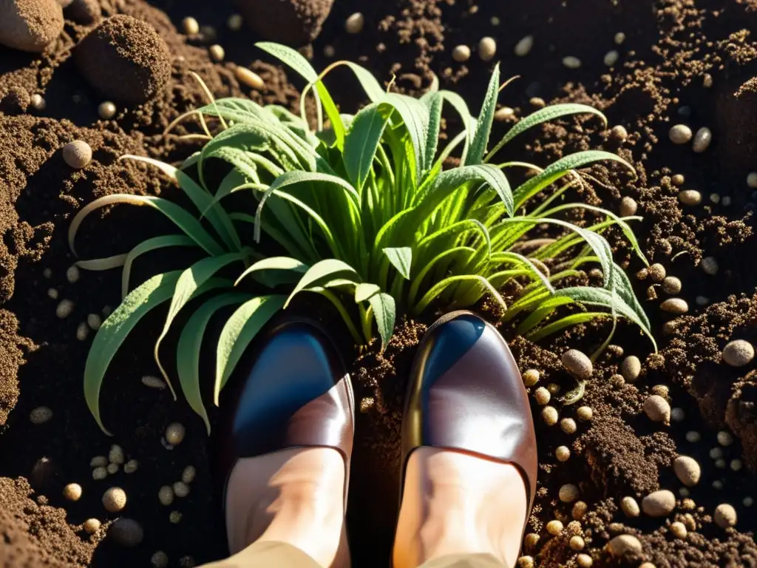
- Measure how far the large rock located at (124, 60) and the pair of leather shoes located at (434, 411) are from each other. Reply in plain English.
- About 0.384 meters.
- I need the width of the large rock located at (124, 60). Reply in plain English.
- Something like 0.078 meters.
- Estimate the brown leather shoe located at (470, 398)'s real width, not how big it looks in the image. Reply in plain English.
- Maybe 0.104 meters.
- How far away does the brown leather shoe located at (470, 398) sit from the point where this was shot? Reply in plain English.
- 0.843 meters, roughly.
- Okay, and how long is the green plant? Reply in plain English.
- It measures roughly 0.441 meters.
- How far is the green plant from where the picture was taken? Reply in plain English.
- 0.840 meters, roughly.
